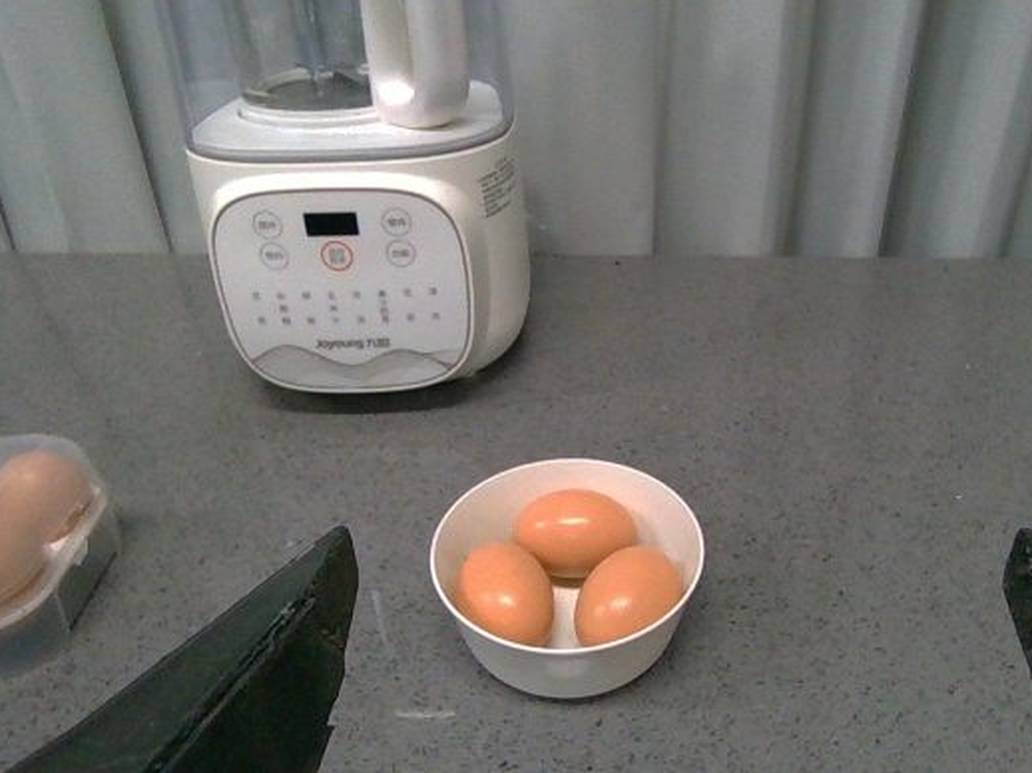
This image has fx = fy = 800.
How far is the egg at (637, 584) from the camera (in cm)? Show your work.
Real span ≈ 4.8 cm
Edge pixels: (574, 620), (673, 565)
Span in pixels = √((673 − 574)² + (620 − 565)²) = 113 px
Depth = focal length × real span ÷ span in pixels = 800 × 4.8 ÷ 113 = 34.0 cm
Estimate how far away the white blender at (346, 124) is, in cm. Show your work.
Real span ≈ 19.3 cm
Edge pixels: (187, 149), (508, 100)
Span in pixels = √((508 − 187)² + (149 − 100)²) = 325 px
Depth = focal length × real span ÷ span in pixels = 800 × 19.3 ÷ 325 = 47.5 cm
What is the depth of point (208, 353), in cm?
59.6
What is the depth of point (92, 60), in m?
0.657
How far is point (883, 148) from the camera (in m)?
0.694
